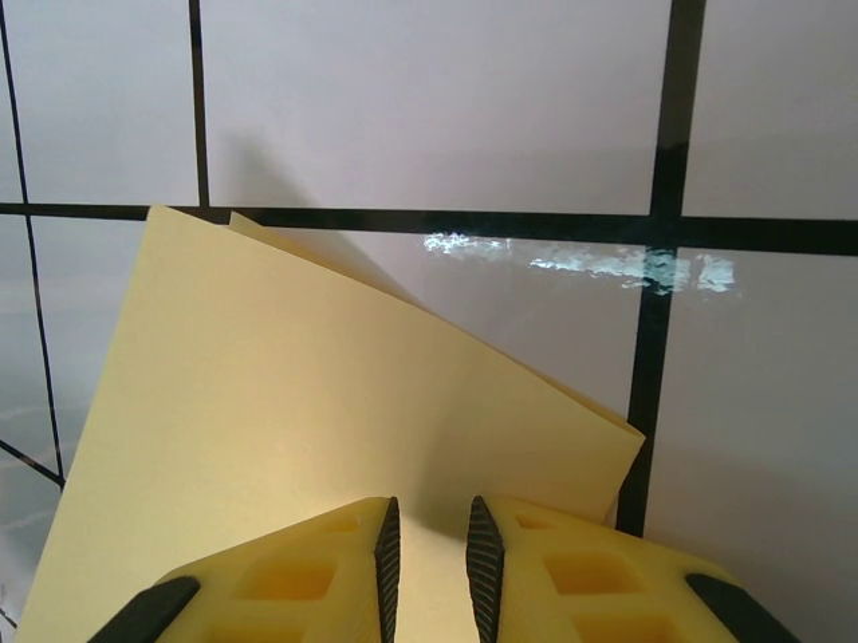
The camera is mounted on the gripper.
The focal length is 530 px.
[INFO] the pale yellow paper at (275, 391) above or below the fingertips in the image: above
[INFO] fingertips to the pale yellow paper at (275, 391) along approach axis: 0.025 metres
